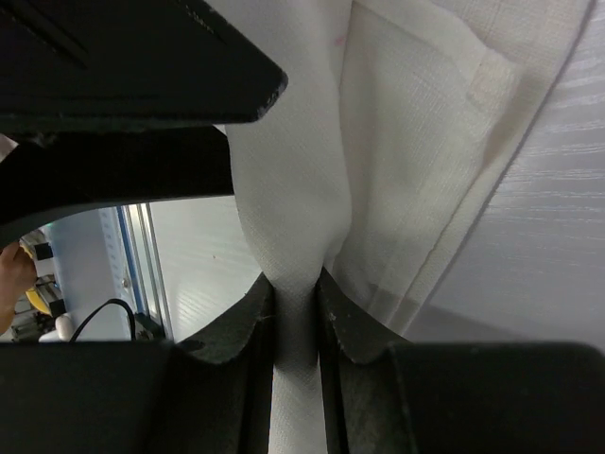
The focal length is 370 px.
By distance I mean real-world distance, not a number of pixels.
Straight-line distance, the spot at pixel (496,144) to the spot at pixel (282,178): 0.06 m.
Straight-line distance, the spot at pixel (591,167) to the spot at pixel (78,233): 0.54 m.
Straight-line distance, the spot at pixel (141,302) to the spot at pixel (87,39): 0.32 m.
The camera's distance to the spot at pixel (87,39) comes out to 0.06 m.
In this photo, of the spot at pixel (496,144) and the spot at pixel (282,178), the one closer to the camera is the spot at pixel (496,144).
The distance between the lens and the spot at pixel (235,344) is 0.08 m.
